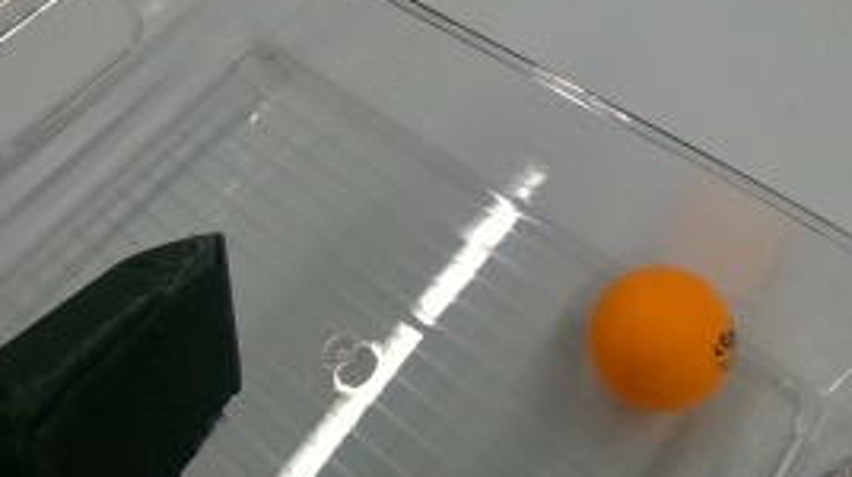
| further back: the orange ball at column 662, row 332 or the tray at column 201, row 84 | the tray |
